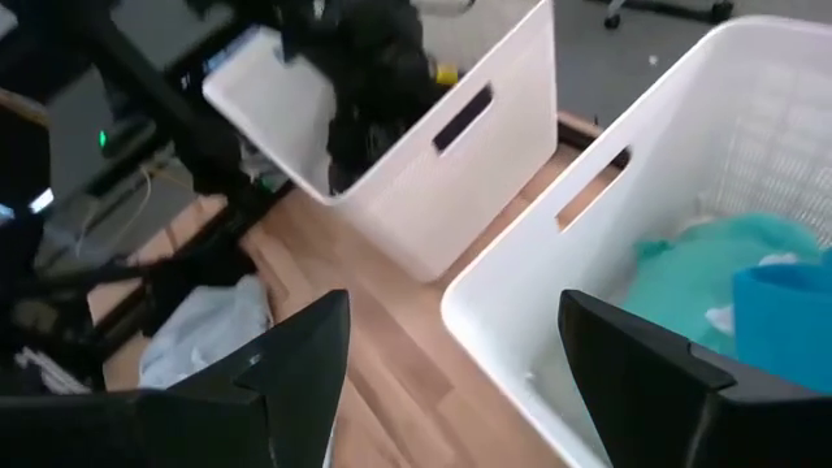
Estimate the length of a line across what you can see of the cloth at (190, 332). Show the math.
Physical span ≈ 19.6 cm
Edge pixels: (140, 362), (264, 291)
Span in pixels = √((264 - 140)² + (362 - 291)²) = 143 px
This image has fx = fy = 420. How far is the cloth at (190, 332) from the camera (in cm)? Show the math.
Depth = focal length × physical span / span in pixels = 420 × 19.6 / 143 = 57.6 cm
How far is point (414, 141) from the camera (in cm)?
35.9
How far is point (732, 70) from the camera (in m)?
0.305
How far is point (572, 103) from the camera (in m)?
1.706
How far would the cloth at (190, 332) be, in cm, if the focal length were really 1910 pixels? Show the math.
Depth = focal length × physical span / span in pixels = 1910 × 19.6 / 143 = 261.8 cm
